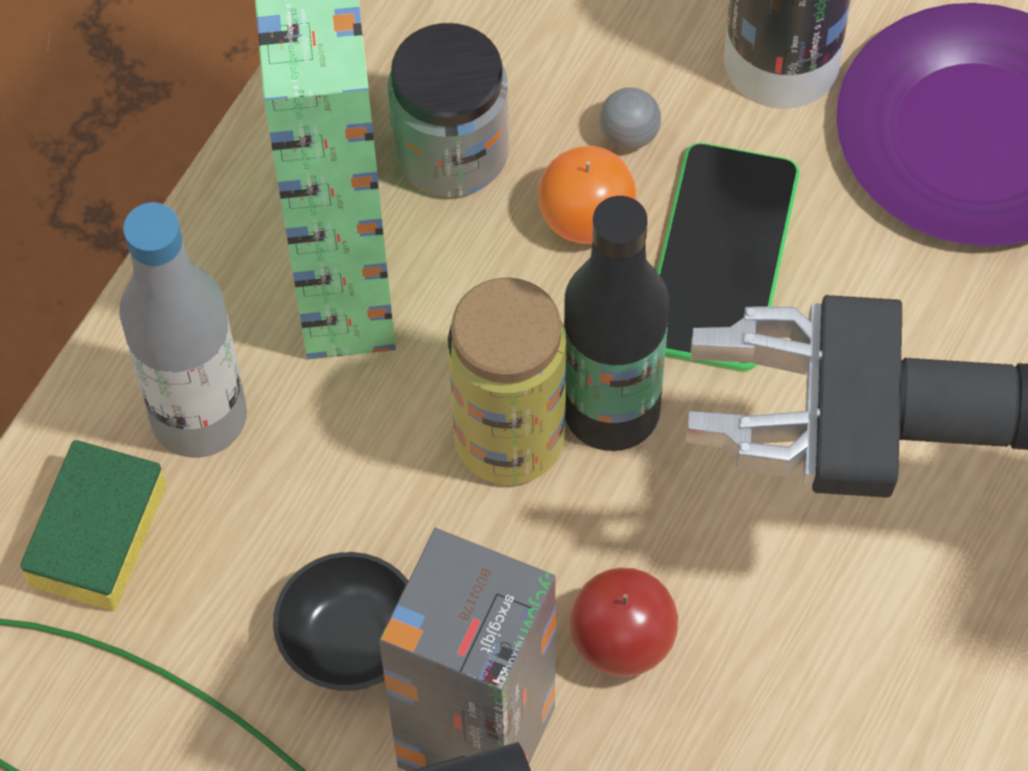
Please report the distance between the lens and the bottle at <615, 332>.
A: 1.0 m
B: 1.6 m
B
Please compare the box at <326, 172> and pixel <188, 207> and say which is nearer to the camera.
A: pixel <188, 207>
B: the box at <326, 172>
B
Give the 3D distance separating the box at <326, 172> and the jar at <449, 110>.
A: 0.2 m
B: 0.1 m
A
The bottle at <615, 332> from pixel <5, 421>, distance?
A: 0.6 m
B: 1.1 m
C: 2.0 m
B
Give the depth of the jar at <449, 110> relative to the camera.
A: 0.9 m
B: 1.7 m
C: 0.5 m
B
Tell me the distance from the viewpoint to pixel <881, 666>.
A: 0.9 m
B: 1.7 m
B
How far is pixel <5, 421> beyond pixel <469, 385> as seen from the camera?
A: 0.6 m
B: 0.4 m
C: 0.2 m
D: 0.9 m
D
